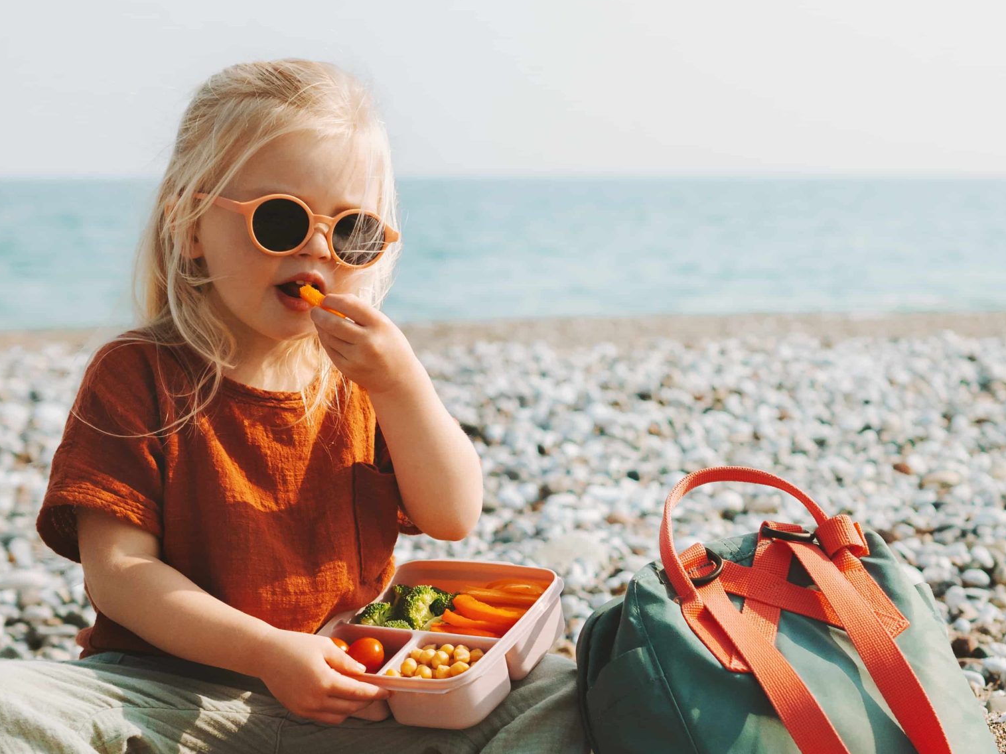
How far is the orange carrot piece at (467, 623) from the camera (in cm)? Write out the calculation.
Opposite edges: (439, 618), (506, 632)
Actual size: about 15.9 cm
Size in the image = sqrt((506 - 439)^2 + (632 - 618)^2) = 68 px
Focal length: about 1170 px
Depth = focal length * actual size / size in the image = 1170 * 15.9 / 68 = 273.6 cm
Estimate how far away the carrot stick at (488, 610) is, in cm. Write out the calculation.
Opposite edges: (452, 600), (520, 617)
Actual size: about 16.6 cm
Size in the image = sqrt((520 - 452)^2 + (617 - 600)^2) = 70 px
Depth = focal length * actual size / size in the image = 1170 * 16.6 / 70 = 277.5 cm
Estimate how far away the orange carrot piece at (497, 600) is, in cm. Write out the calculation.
Opposite edges: (464, 592), (536, 600)
Actual size: about 17.4 cm
Size in the image = sqrt((536 - 464)^2 + (600 - 592)^2) = 72 px
Depth = focal length * actual size / size in the image = 1170 * 17.4 / 72 = 282.8 cm
